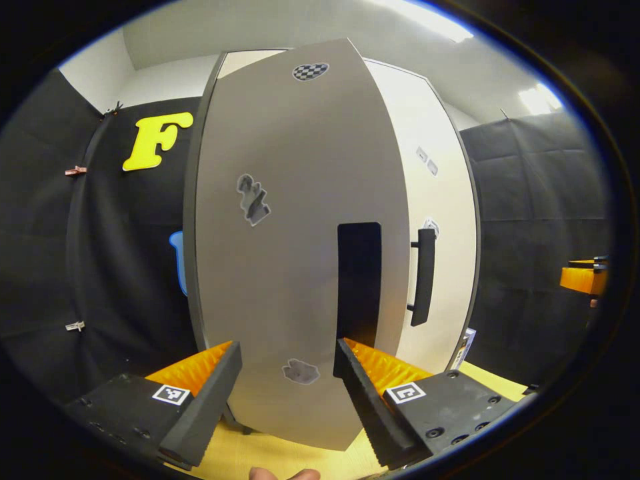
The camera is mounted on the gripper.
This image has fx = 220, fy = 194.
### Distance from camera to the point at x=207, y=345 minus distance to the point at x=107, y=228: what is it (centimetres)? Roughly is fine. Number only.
-28

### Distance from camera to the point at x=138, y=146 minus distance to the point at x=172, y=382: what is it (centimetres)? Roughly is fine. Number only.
51

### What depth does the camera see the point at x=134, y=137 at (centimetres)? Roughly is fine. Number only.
56

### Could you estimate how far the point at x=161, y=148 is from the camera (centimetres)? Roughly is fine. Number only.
62

